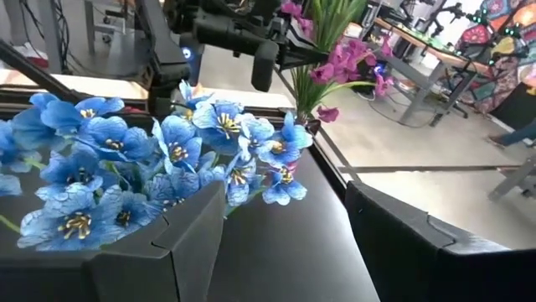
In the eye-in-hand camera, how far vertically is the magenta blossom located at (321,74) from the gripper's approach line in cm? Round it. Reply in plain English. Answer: Should be 2 centimetres up.
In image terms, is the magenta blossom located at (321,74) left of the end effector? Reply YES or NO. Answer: NO
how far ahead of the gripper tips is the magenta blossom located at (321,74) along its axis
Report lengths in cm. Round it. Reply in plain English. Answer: 30 centimetres along the approach axis.
